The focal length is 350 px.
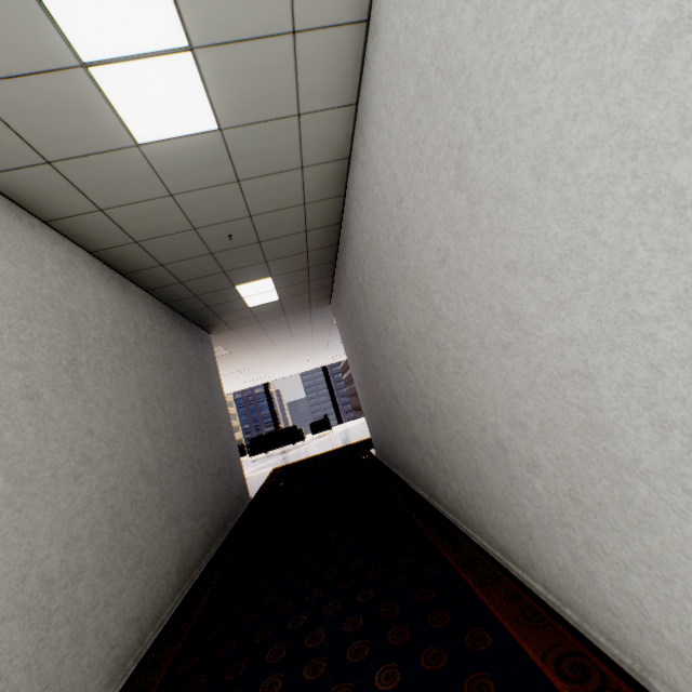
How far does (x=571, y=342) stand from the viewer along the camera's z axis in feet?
3.48

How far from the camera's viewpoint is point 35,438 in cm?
188

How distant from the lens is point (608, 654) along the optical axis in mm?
1292

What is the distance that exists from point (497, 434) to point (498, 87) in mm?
1391

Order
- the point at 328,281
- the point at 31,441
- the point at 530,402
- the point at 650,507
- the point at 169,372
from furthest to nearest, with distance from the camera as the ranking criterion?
1. the point at 328,281
2. the point at 169,372
3. the point at 31,441
4. the point at 530,402
5. the point at 650,507

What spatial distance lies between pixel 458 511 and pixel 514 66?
8.57ft

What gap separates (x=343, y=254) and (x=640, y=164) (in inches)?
140

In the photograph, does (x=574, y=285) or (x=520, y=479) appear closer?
(x=574, y=285)

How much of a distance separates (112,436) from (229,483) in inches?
109

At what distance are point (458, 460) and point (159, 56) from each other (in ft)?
9.06

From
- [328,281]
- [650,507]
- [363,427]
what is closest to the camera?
[650,507]

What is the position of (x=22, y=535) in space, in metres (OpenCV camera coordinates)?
(-1.54, 0.90, 1.65)

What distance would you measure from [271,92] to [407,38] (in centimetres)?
88

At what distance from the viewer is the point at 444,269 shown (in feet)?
5.69

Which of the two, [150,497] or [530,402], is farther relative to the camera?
[150,497]

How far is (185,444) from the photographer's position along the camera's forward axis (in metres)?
3.83

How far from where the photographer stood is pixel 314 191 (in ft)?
10.0

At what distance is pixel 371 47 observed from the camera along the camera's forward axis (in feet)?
6.07

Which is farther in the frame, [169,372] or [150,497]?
[169,372]

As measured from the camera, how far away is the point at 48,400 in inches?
80.4

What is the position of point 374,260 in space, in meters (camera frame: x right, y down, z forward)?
(0.24, -0.72, 2.91)

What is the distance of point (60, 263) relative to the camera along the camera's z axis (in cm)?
252

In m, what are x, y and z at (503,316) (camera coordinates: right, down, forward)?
(0.62, -0.12, 1.37)
